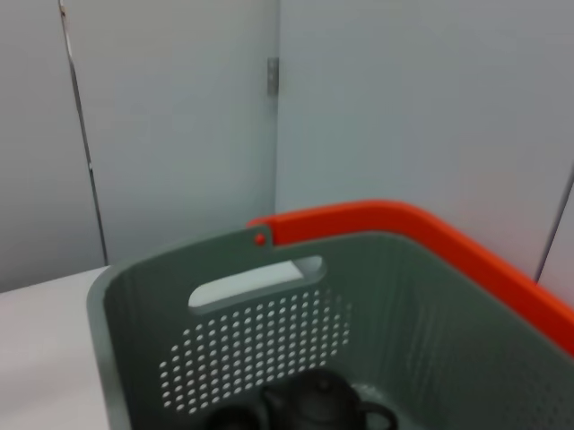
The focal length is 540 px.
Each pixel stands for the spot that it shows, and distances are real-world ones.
As the crow flies, the spot at (245, 180) to the spot at (348, 255) is three hundred forty-five millimetres.
Depth-wise, of the spot at (461, 358) and the spot at (547, 104), the nearer is the spot at (547, 104).
Seen from the camera, the spot at (245, 180) lies at a depth of seven hundred fifty-two millimetres.
Between the spot at (366, 322) and the spot at (461, 358), the distance is ninety-one millimetres.
The spot at (189, 377) sits four hundred twenty-five millimetres from the camera.
A straight line from the spot at (189, 377) to the spot at (547, 104) would be three hundred nineteen millimetres long.
The spot at (348, 255) is at a depth of four hundred thirty-six millimetres.
Relative to the camera, the spot at (366, 322) sits at a depth of four hundred seventy-five millimetres.
